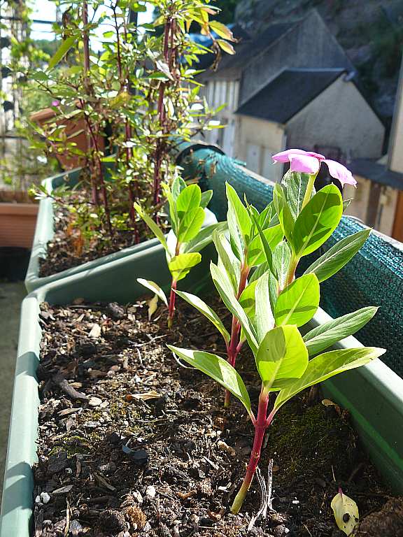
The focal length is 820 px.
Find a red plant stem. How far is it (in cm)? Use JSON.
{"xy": [126, 129], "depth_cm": 83.1}
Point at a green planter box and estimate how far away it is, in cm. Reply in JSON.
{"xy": [49, 232], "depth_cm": 94.7}
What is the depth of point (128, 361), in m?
0.676
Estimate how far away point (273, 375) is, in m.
0.513
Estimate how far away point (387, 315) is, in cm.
63.2
